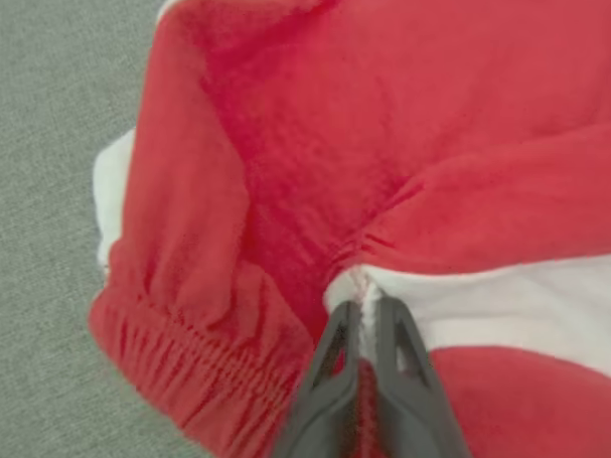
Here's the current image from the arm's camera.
Q1. Given point 440,96 and point 126,58, return the one farther from the camera. Tell me briefly.
A1. Looking at point 440,96 and point 126,58, the one further back is point 126,58.

Q2. Point 263,33 — depth, in centimetres? Tell me briefly.
A2. From where the picture was taken, point 263,33 is about 16.0 centimetres away.

Q3. Between point 1,110 and point 352,42, which is further from where the shot was taken? Tell me briefly.
A3. When point 352,42 and point 1,110 are compared by camera distance, the farther is point 1,110.

